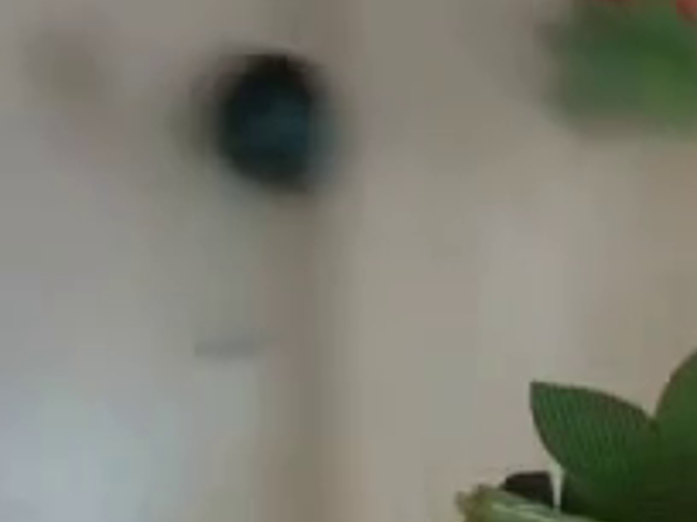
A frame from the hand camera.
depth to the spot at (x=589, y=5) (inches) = 8.2
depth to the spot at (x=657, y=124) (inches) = 9.0
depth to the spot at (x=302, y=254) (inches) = 8.7
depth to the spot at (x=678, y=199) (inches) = 8.8
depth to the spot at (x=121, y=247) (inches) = 8.7
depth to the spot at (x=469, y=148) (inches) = 8.9
